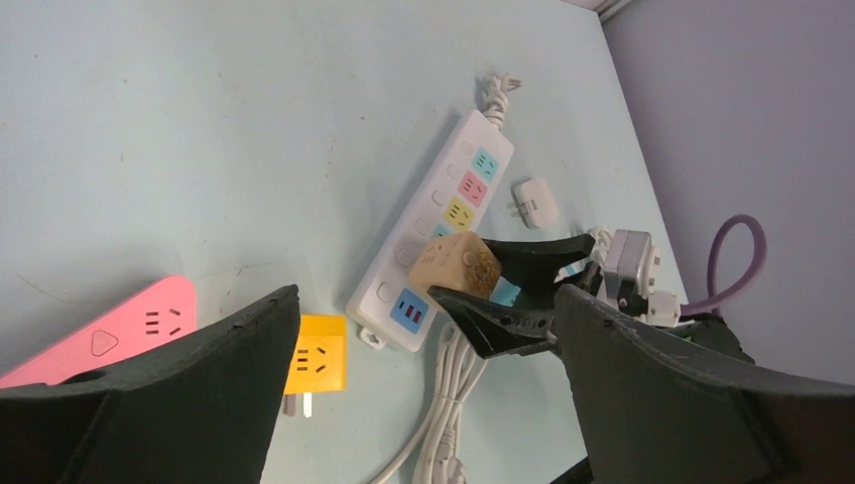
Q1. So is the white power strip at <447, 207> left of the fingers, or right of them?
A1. right

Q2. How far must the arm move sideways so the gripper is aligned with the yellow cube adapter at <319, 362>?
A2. left by 8.4 centimeters

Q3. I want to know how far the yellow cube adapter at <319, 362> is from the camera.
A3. approximately 33.3 centimeters

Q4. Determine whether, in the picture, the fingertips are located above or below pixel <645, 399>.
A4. above

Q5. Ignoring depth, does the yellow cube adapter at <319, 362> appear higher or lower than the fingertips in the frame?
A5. lower

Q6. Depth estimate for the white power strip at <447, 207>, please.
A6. approximately 47.7 centimeters

